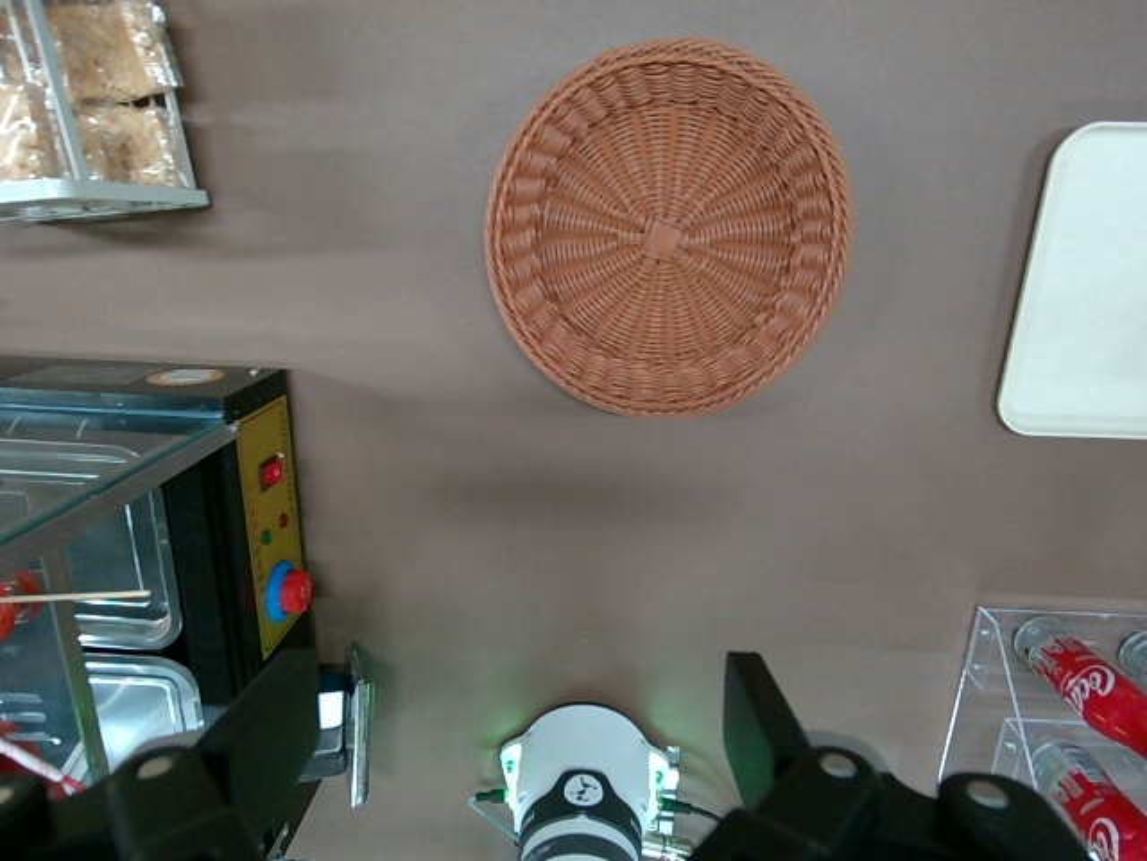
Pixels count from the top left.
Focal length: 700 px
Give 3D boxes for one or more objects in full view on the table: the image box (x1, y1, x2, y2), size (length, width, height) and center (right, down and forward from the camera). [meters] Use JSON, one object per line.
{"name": "round wicker basket", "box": [486, 39, 851, 416], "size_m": [0.284, 0.284, 0.059], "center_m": [0.077, -0.159, 0.587]}

